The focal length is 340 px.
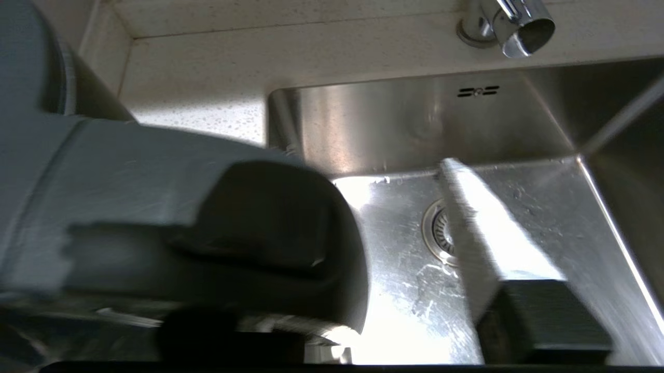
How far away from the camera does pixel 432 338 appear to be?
1.499 feet

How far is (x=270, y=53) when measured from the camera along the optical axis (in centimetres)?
35.9

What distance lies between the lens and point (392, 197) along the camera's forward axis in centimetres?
53.9

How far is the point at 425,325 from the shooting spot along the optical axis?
0.463 metres

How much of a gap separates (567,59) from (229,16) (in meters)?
0.361

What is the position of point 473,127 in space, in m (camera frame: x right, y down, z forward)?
(0.186, -0.084, 0.446)

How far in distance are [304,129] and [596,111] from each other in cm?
37.5

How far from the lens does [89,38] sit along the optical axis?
13.15 inches

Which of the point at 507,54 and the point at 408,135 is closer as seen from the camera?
the point at 507,54

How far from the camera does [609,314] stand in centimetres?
45.9

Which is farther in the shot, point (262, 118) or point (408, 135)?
point (408, 135)

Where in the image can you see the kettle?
[156, 171]

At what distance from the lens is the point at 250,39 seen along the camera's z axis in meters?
0.365

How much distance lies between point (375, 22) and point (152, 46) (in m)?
0.253

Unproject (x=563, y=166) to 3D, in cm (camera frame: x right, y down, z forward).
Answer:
(37.0, -3.9, 53.8)

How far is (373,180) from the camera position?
55.0 centimetres

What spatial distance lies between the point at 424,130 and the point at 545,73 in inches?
5.77
